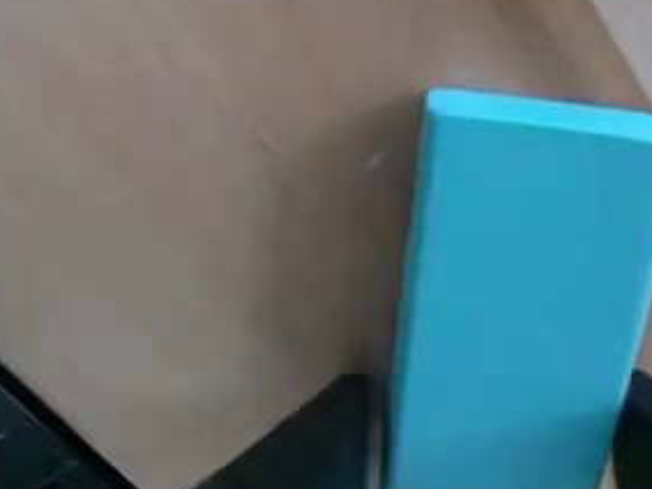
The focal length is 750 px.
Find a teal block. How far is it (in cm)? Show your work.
Pixel: (551, 176)
Opposite edges: (399, 316), (636, 346)
Apparent size = √((636 - 399)² + (346 - 316)²) = 239 px
Real size ≈ 2.9 cm
Distance from the camera = focal length × real size / apparent size = 750 × 2.9 / 239 = 9.1 cm
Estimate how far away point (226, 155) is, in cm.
9.3
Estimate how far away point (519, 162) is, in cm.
8.3
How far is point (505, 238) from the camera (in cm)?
8.6
